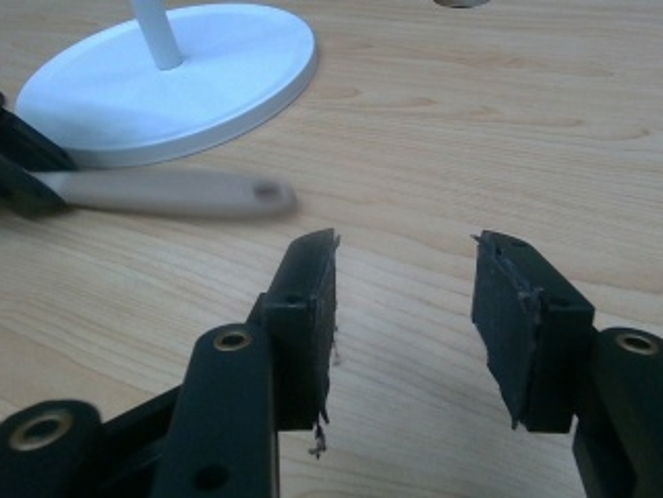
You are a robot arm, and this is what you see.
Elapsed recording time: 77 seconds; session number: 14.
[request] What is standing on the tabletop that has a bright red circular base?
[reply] The circular base is white, not red.
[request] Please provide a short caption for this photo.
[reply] Open robotic gripper above a wood-grain surface
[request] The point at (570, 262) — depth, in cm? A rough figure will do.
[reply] 18 cm
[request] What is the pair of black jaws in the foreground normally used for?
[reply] They are normally used for grasping and holding objects.
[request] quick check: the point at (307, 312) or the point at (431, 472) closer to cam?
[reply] the point at (307, 312)
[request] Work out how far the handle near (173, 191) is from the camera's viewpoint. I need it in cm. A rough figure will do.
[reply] 23 cm
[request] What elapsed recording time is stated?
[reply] 77 seconds
